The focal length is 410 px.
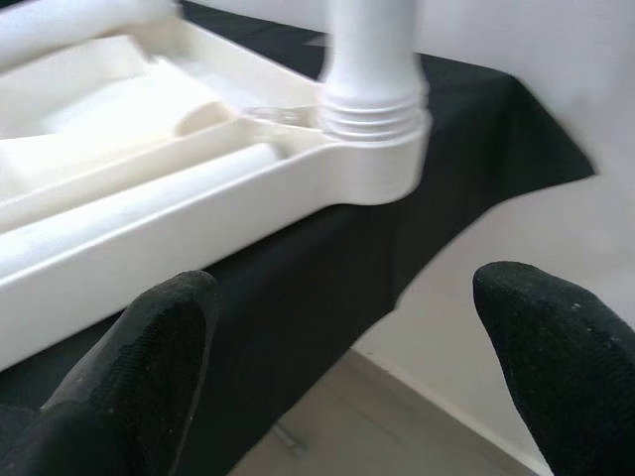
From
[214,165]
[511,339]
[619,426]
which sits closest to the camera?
[619,426]

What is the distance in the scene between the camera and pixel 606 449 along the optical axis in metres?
0.063

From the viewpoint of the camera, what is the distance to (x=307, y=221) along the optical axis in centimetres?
23.7

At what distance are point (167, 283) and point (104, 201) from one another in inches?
4.00

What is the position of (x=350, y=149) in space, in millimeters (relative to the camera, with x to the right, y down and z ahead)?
(15, -49, 225)

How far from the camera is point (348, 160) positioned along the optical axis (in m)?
0.228

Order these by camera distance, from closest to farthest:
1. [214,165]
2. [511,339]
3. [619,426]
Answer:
1. [619,426]
2. [511,339]
3. [214,165]

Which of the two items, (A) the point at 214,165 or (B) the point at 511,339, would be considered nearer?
(B) the point at 511,339

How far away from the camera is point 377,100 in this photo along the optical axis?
8.53 inches

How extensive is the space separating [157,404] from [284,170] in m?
0.155

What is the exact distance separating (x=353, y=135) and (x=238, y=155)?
0.063 m

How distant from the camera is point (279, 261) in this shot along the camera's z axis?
213 millimetres

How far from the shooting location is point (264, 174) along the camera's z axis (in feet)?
0.665

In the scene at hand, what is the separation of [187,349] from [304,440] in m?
0.863

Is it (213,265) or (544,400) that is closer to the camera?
(544,400)

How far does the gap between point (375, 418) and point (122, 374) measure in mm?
892

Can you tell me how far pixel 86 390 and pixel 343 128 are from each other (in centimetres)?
18.5

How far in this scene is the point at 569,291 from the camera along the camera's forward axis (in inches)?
3.02

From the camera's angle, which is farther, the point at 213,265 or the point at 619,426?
the point at 213,265

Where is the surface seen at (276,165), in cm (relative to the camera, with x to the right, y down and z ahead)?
(-2.4, -3.7, 20.8)

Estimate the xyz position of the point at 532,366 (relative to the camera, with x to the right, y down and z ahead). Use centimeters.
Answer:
(4.0, 2.5, 7.8)

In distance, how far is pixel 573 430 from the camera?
0.068 meters

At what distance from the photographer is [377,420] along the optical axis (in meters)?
0.861
